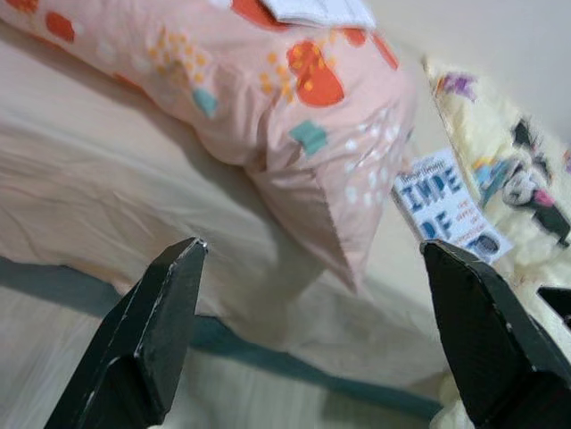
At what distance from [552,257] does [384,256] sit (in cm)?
44.4

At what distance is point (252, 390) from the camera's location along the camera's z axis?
31.38 inches

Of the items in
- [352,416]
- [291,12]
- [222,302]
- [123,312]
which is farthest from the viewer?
[352,416]

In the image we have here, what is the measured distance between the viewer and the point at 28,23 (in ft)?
1.271

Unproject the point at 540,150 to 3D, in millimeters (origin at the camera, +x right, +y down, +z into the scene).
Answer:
(761, -180, 1097)

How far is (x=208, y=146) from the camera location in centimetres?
39.3

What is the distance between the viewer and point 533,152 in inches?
42.32

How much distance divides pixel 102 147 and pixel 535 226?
78.1 centimetres

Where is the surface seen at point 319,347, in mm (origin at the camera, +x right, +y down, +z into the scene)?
(48, 217, 573)

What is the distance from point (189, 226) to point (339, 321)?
0.250 metres

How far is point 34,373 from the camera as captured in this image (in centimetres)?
61.6

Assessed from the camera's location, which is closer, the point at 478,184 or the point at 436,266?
the point at 436,266

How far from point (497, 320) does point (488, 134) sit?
3.212 ft

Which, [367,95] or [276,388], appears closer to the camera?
[367,95]

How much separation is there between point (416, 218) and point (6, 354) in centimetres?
71.9

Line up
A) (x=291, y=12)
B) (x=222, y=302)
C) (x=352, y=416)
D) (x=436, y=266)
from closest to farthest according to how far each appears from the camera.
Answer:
(x=436, y=266) → (x=291, y=12) → (x=222, y=302) → (x=352, y=416)

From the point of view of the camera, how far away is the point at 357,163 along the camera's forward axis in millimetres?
368

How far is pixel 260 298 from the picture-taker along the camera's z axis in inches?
19.27

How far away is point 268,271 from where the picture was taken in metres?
0.453

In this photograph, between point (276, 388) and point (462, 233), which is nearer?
point (462, 233)

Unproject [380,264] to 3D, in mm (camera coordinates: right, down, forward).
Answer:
(122, 72, 485)

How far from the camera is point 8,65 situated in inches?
15.40

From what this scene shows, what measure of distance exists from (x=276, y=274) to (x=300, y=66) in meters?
0.243
